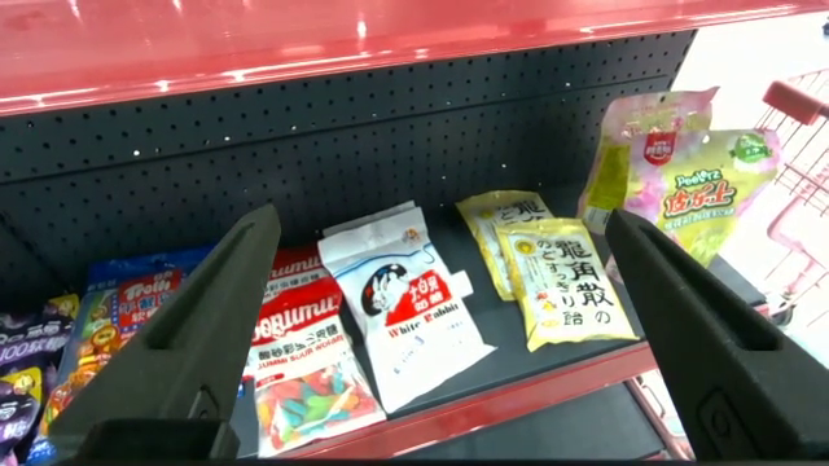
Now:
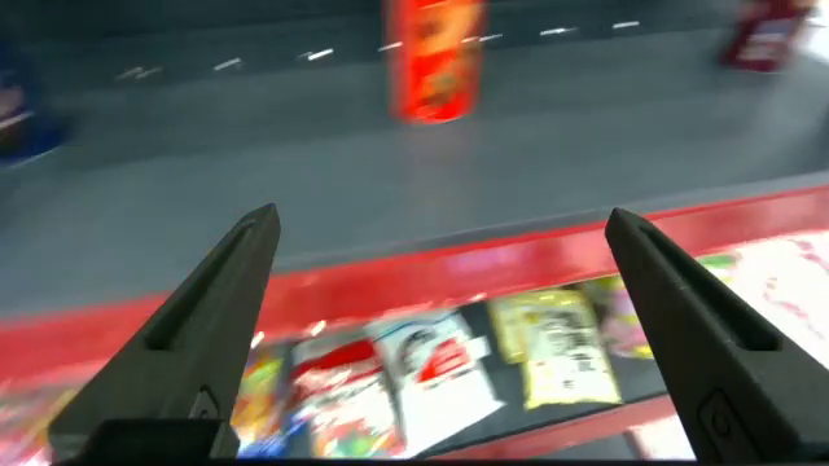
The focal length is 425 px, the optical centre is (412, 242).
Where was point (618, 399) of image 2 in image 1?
[634, 334]
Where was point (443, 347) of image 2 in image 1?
[419, 282]
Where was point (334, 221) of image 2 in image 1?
out of view
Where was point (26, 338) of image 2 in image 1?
out of view
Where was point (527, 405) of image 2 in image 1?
[530, 346]
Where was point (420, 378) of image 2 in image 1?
[389, 321]
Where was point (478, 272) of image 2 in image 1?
out of view
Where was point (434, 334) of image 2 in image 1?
[407, 269]
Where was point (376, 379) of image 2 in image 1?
[333, 324]
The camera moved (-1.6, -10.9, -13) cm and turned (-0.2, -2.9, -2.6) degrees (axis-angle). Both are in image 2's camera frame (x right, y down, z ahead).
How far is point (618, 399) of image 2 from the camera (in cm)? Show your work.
Same point in image 1: (634, 334)
Lens distortion: small
With the camera's turn undone = (634, 334) rotated by (0.2, 2.9, 2.6) degrees = (657, 346)
Parallax in y = 346 − 399 = -53 px
Pixels from centre = 346 − 242 = 104 px
Depth = (focal length × move down − pixels from centre × move ahead) / parallax = (425 × (-10.9) − 104 × (-13)) / (-53) = (-4632.5 − (-1352)) / (-53) = -3280.5 / (-53) = 61.9 cm
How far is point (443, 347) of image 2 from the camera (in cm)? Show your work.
Same point in image 1: (419, 282)
Lens distortion: small
With the camera's turn undone = (419, 282) rotated by (0.2, 2.9, 2.6) degrees = (439, 281)
Parallax in y = 281 − 347 = -66 px
Pixels from centre = 281 − 242 = 39 px
Depth = (focal length × move down − pixels from centre × move ahead) / parallax = (425 × (-10.9) − 39 × (-13)) / (-66) = (-4632.5 − (-507)) / (-66) = -4125.5 / (-66) = 62.5 cm
